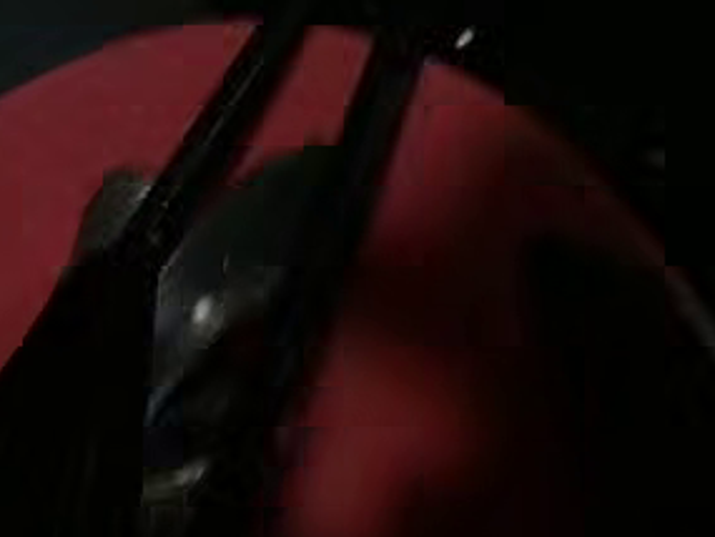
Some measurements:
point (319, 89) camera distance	147 millimeters.
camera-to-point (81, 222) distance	184 millimeters.
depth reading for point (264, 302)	139 millimeters.
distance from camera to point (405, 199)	144 millimeters.
